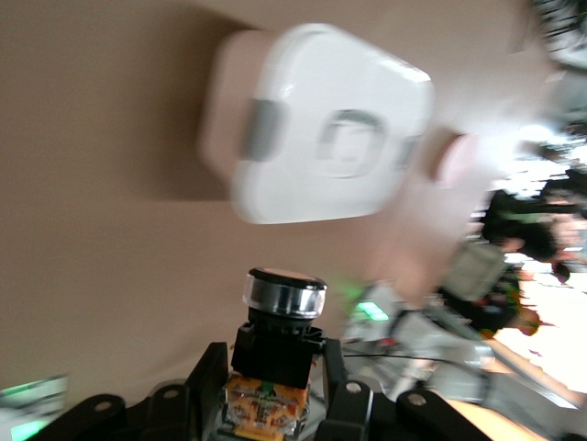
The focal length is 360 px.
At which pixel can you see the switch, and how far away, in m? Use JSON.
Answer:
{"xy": [275, 354], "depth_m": 0.141}

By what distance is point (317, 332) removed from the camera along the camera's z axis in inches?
6.05

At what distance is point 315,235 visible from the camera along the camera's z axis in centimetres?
81.9

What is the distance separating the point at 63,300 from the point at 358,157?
1.480ft

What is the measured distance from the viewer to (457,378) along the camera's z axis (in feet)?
3.265

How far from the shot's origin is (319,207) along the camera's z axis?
0.497m

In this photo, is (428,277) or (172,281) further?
(428,277)

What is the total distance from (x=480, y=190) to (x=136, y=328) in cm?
142.6

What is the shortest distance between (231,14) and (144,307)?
17.96 inches

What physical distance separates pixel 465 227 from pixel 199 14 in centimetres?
151.1

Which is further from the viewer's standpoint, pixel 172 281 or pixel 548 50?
pixel 548 50

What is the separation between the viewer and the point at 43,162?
389mm

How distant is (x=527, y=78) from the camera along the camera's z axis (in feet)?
4.097

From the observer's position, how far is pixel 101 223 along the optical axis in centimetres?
46.7

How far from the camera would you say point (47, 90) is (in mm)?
361

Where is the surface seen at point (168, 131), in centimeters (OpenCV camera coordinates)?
(-16.9, -12.2, 46.8)

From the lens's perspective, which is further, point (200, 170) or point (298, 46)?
point (200, 170)

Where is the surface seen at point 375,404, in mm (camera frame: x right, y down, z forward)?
(26, 58, 114)

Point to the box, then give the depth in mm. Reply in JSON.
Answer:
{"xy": [322, 124], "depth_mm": 420}
